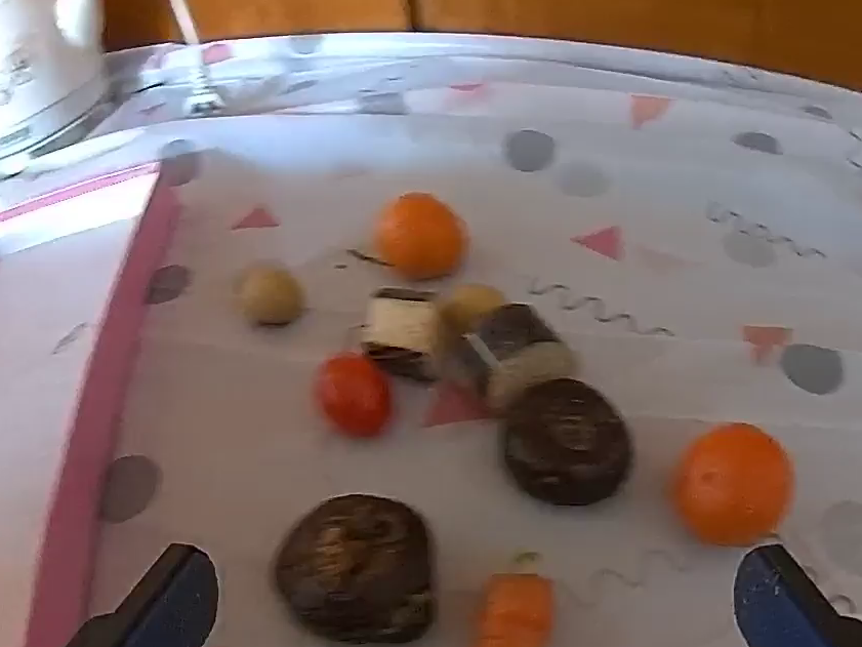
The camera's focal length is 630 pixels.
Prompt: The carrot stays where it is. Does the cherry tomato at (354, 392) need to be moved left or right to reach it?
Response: right

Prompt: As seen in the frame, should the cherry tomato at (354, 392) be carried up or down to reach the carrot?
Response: down

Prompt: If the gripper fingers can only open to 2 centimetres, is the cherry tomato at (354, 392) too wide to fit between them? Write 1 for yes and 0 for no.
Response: 1

